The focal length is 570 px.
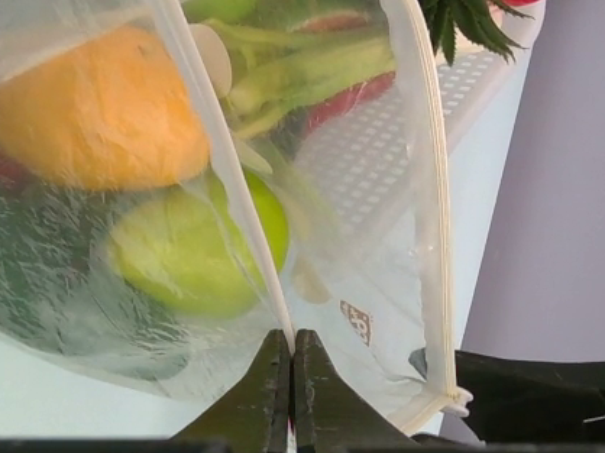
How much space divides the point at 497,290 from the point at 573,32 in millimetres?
347

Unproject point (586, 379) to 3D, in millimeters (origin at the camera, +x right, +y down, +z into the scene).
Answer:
(132, 71, 255)

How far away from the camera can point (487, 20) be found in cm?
34.6

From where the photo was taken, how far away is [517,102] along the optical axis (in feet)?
2.414

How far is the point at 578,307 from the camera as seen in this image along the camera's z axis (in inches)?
26.99

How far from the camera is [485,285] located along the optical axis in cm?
76.8

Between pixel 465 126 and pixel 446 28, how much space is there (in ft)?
0.325

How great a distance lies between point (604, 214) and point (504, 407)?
0.508 m

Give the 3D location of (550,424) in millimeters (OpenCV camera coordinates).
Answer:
(118, 93, 258)

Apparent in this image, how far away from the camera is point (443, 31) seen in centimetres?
36.1

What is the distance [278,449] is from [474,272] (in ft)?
2.268

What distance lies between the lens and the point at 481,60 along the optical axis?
475 mm

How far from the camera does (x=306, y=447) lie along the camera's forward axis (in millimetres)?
74

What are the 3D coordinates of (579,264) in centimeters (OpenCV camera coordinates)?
(34.3, 4.6, 69.2)

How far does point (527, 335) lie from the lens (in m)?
0.722

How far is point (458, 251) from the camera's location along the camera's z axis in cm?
67.7

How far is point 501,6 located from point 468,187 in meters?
0.261
